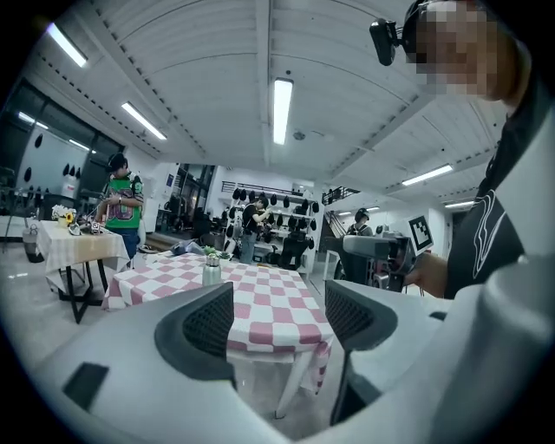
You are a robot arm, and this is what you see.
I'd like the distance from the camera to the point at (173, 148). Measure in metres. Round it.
2.9 m
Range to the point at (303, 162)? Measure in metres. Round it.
3.2 m
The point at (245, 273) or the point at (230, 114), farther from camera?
The point at (230, 114)
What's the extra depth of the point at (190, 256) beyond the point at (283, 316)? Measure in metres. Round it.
0.4 m
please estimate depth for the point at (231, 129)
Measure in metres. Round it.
2.2 m
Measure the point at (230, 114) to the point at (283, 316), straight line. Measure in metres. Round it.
2.7 m
